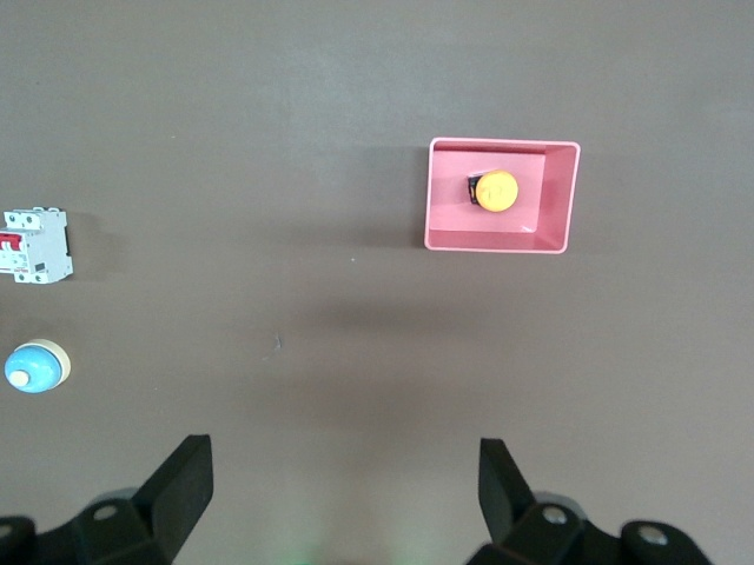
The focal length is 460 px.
- In tool terms, how much left/right and up/down until the tool tip points at the yellow button (meters)? Digits only. Positive means right and up.
= [+0.123, +0.119]
- How far should the end effector advance along its axis to be level with the yellow button (meters)? Digits only.
= 0.279
